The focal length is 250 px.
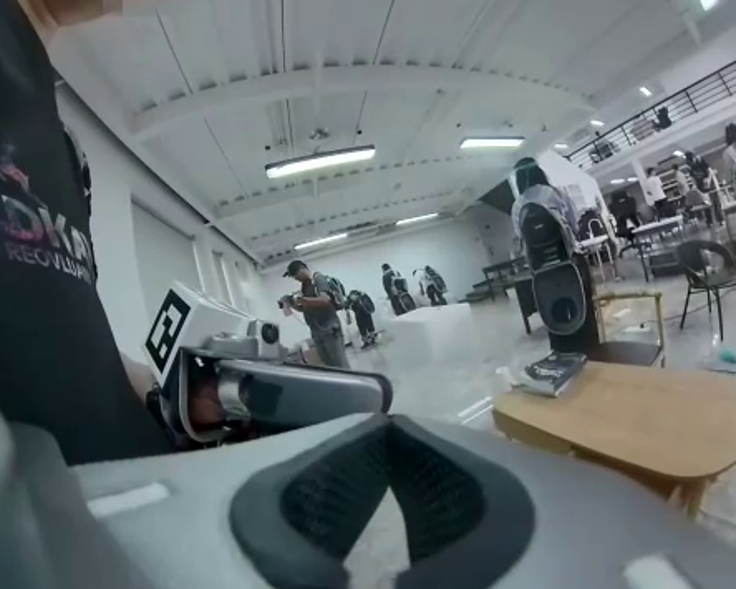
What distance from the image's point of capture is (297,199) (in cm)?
357.6

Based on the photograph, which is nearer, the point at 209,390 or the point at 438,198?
the point at 209,390

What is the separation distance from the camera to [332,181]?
3.572m

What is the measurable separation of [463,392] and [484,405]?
37.8 centimetres

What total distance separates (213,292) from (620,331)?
4.674 m

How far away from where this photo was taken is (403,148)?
322.5cm

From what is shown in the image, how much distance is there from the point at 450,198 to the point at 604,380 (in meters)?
5.133

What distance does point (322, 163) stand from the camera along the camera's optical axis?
2502mm

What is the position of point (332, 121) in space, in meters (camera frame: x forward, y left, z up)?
(2.322, 0.404, 1.810)

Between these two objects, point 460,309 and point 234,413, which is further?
point 460,309

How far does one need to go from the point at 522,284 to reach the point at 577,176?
5251mm

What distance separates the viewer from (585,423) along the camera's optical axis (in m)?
0.583

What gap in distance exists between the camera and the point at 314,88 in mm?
1601

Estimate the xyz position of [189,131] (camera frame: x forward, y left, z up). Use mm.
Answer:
(1758, 1618, 1425)

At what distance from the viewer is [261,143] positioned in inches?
90.34

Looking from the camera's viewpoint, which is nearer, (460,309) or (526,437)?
(526,437)

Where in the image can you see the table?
(639, 425)

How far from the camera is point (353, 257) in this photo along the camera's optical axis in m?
5.122
